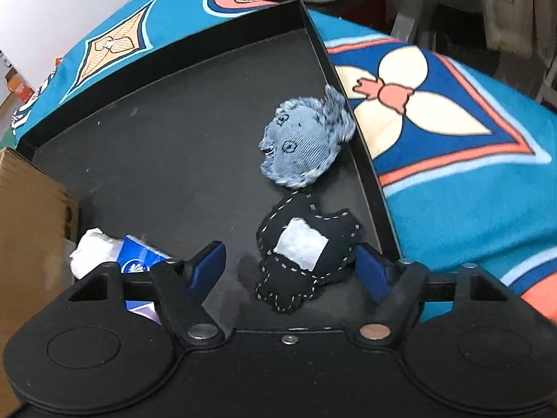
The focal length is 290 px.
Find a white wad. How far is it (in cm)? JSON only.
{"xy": [92, 251], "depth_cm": 16.2}
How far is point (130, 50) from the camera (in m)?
0.346
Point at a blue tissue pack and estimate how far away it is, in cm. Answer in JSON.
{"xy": [140, 259], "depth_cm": 15.7}
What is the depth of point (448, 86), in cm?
19.2
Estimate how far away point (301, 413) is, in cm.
3.6
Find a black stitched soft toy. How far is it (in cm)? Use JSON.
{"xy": [305, 251], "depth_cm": 14.4}
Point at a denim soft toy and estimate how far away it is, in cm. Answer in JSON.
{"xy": [305, 145], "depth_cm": 17.1}
